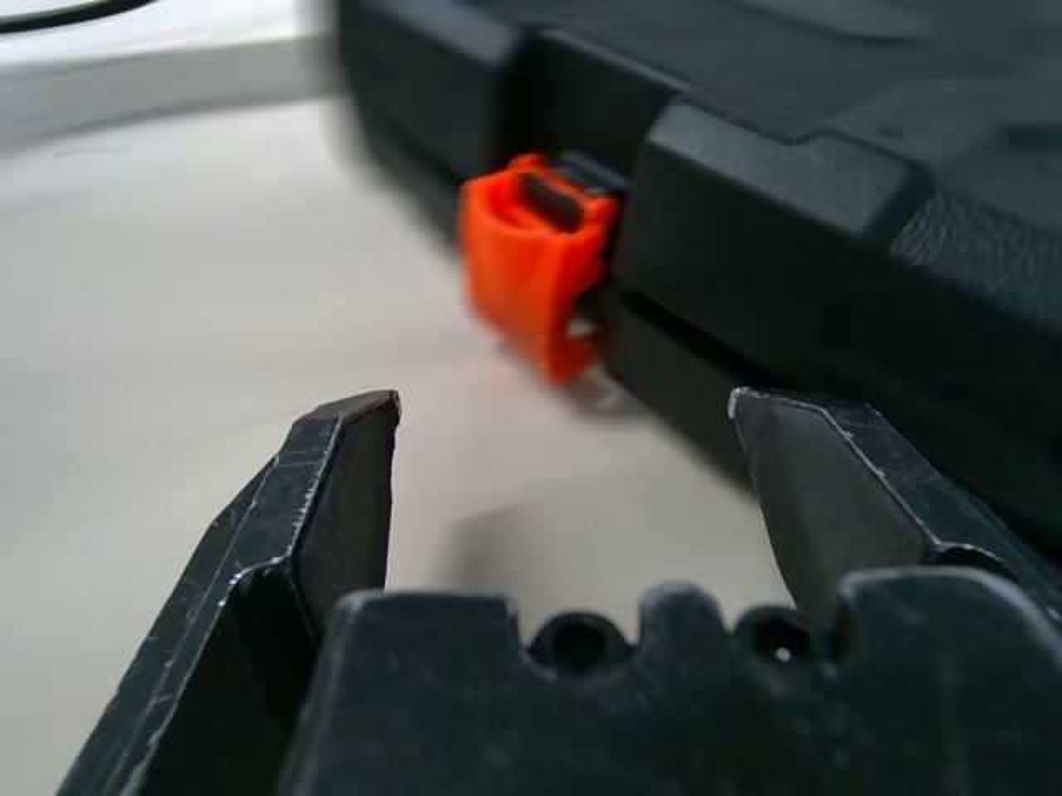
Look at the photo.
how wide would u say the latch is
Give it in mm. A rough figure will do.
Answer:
29
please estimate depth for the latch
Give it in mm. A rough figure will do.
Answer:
118
